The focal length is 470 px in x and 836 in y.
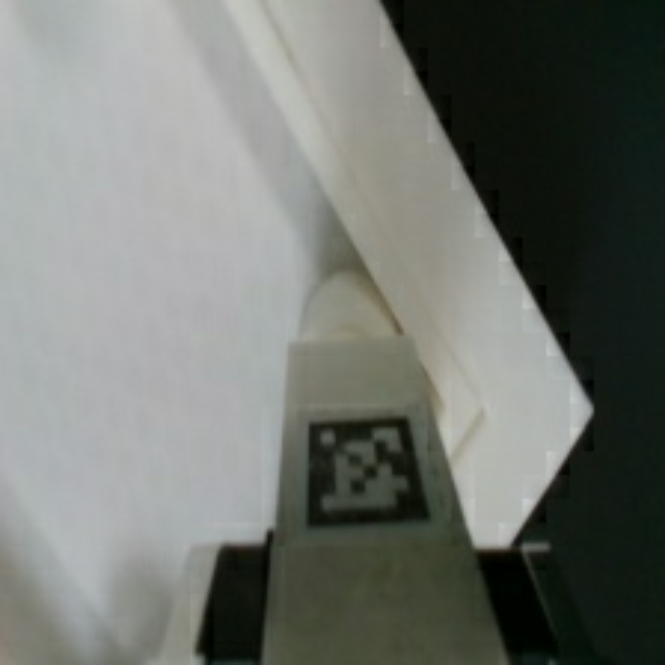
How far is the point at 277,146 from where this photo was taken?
14.4 centimetres

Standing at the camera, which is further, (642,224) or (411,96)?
(642,224)

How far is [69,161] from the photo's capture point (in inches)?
5.79

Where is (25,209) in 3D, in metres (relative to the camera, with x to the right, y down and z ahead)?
(-0.099, -0.021, 0.150)

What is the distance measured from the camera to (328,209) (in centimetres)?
14.6

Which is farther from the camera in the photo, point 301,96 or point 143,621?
point 143,621

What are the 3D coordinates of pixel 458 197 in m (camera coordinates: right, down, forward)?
(0.031, -0.019, 0.119)

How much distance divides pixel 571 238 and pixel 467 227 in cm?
4.6

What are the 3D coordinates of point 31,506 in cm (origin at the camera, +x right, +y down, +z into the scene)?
(-10.7, 3.5, 16.4)

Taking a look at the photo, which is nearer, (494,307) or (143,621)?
(494,307)

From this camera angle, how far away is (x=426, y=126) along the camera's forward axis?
11.7 centimetres

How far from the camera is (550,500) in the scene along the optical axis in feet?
0.517

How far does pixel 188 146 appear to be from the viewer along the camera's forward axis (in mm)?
145

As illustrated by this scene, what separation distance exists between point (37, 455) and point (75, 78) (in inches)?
2.90

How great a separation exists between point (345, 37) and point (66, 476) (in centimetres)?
12.7

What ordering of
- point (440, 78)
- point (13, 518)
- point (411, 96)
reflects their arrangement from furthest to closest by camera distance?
point (13, 518) > point (440, 78) > point (411, 96)

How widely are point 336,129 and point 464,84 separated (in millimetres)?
46

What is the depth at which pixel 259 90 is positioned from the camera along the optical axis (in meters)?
0.141

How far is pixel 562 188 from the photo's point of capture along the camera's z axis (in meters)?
0.143

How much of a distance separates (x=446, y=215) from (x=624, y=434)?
3.22 inches

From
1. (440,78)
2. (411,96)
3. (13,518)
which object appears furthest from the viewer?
(13,518)

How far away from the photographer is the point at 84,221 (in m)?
0.149

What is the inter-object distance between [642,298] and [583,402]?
0.130ft
